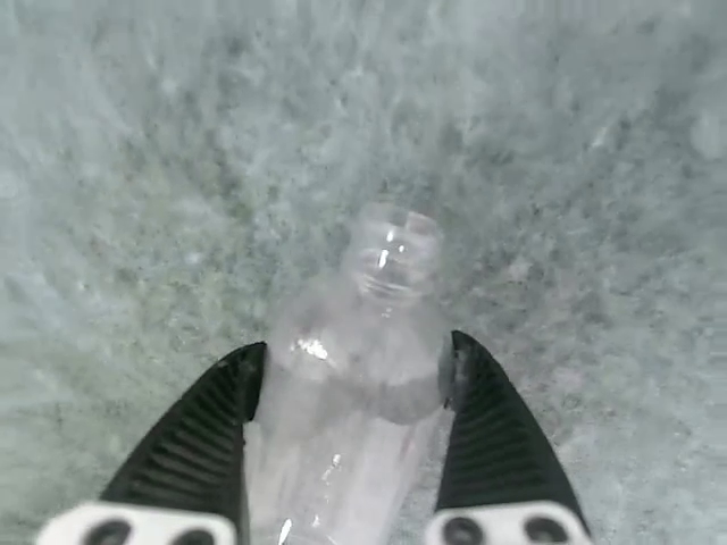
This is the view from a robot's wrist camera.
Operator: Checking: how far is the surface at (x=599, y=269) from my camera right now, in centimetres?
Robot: 13.1 cm
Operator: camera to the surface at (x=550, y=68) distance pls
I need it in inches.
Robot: 4.4 in
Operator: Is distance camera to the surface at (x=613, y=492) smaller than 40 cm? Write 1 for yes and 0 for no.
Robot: 1
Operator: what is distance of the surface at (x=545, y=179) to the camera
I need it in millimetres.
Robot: 122 mm
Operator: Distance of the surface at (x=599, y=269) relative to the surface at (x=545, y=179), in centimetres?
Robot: 2.8 cm
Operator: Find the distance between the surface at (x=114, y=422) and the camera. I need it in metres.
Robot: 0.155 m
